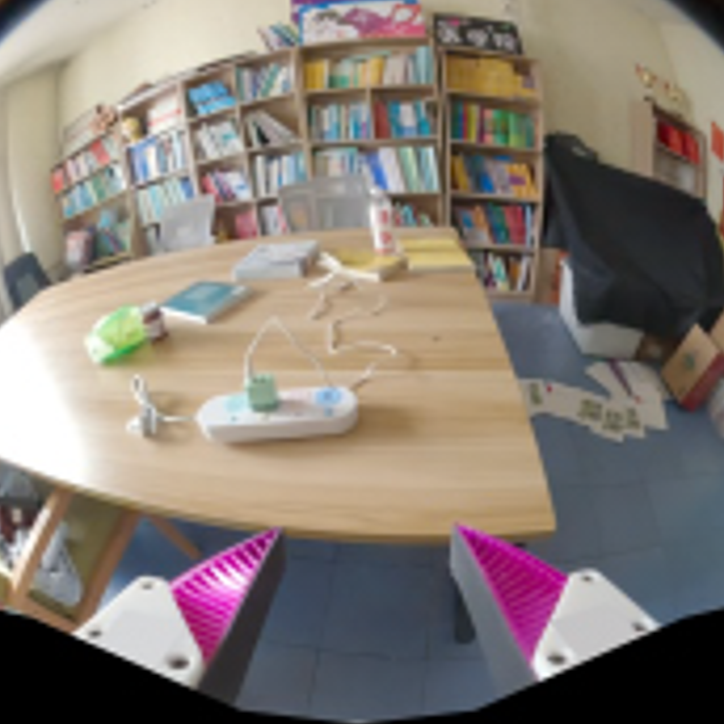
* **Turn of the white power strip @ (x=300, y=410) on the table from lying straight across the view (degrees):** 4 degrees
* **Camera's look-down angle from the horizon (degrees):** 35 degrees
